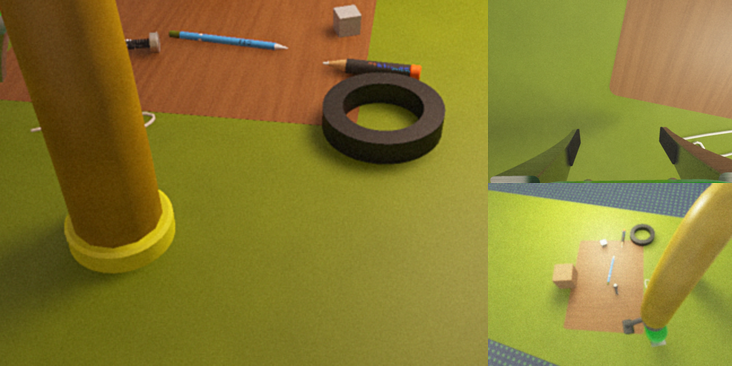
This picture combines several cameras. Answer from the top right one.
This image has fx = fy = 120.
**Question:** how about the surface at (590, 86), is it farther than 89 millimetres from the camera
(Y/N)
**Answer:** Y.

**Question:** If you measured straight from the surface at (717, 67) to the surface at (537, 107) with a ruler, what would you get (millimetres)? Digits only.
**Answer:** 217

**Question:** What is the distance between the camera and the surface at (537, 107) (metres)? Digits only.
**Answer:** 0.152

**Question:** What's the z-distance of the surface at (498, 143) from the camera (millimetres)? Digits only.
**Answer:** 174

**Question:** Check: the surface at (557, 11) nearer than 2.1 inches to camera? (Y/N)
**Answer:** N.

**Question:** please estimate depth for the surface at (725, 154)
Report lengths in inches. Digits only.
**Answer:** 6.5

